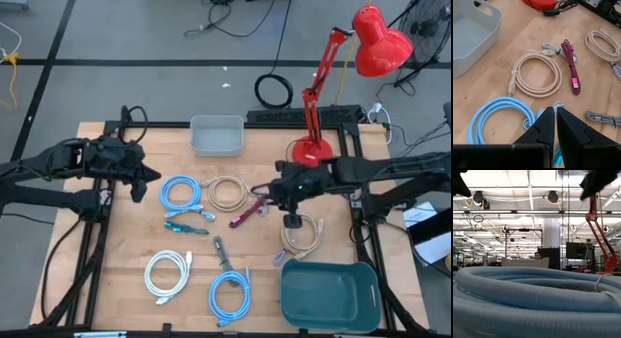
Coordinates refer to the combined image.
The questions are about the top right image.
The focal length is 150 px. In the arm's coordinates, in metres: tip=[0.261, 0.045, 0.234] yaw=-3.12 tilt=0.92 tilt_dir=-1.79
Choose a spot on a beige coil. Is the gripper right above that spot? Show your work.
Beige coil: pixel (535, 73)
Spot straight below the gripper: (510, 152)
Gap right in the image: about 0.048 m
Gap up in the image: about 0.202 m
Image right, in the arm's axes = (cos(yaw), sin(yaw)) = (cos(-3.12), sin(-3.12)) = (-1.000, -0.022)
Image up, in the arm's axes = (-sin(yaw), cos(yaw)) = (0.022, -1.000)
Move = gap right * image right + gap up * image up = 0.048 * (-1.000, -0.022) + 0.202 * (0.022, -1.000) = (-0.044, -0.203) m
Target = tip + move = (0.261, 0.045) + (-0.044, -0.203) = (0.217, -0.158) m
Distance to move = sqrt((-0.044)^2 + (-0.203)^2) = 0.208 m
Lined up (within 0.02 m)? 0.208 >= 0.02, so no
